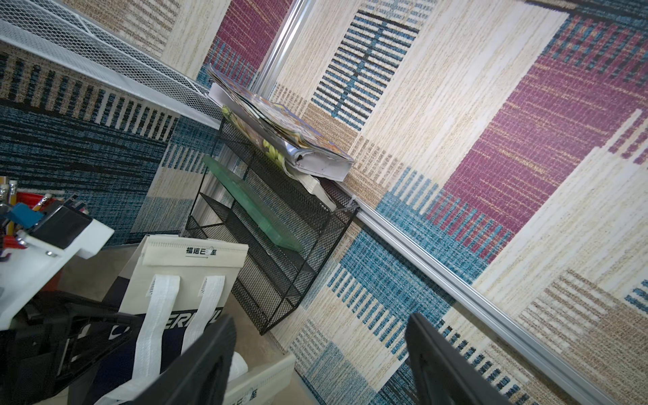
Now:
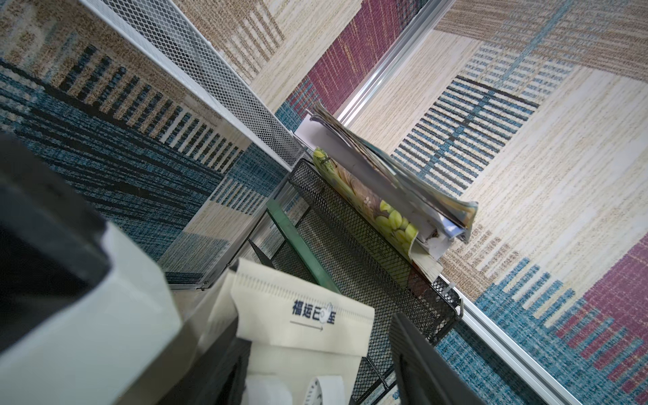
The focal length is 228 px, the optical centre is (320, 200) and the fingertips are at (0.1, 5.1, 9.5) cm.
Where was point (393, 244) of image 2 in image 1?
[287, 172]
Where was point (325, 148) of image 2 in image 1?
[228, 104]
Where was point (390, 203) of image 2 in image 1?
[268, 140]
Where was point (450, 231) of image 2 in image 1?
[290, 152]
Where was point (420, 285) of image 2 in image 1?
[315, 199]
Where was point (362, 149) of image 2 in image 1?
[238, 102]
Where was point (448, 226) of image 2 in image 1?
[289, 148]
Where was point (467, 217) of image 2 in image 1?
[296, 140]
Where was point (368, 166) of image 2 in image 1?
[247, 114]
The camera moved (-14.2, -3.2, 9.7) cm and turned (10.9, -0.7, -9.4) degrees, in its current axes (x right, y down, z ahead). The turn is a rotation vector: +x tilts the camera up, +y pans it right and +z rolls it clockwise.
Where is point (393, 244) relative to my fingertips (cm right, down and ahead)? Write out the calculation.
Match in image 1: (287, 172)
Lens distortion: small
Corrected for the turn = (287, 172) rotated by (-10.9, 0.7, 9.4) degrees = (291, 211)
Shift in x = 291 - 393 = -102 px
Pixels from centre = 291 - 320 = -29 px
Depth = (focal length * move right - pixels from centre * move ahead) / shift = (228 * (-14.2) - (-29) * 9.7) / (-102) = (-3237.6 - (-281.3)) / (-102) = -2956.3 / (-102) = 29.0 cm
Right of the camera ~ 9.3 cm
Down from the camera ~ 5.2 cm
From the fingertips = (right, down, depth) - fingertips = (9.3, 5.2, 29.0) - (0.1, 5.1, 9.5) = (9.2, 0.1, 19.5) cm
Between the fingers? no
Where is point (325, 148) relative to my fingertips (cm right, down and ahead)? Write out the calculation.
Match in image 1: (228, 104)
Lens distortion: small
Corrected for the turn = (228, 104) rotated by (-10.9, 0.7, 9.4) degrees = (249, 140)
Shift in x = 249 - 325 = -76 px
Pixels from centre = 249 - 320 = -71 px
Depth = (focal length * move right - pixels from centre * move ahead) / shift = (228 * (-14.2) - (-71) * 9.7) / (-76) = (-3237.6 - (-688.7)) / (-76) = -2548.9 / (-76) = 33.5 cm
Right of the camera ~ 0.8 cm
Down from the camera ~ -7.2 cm
From the fingertips = (right, down, depth) - fingertips = (0.8, -7.2, 33.5) - (0.1, 5.1, 9.5) = (0.7, -12.3, 24.0) cm
Between the fingers? no
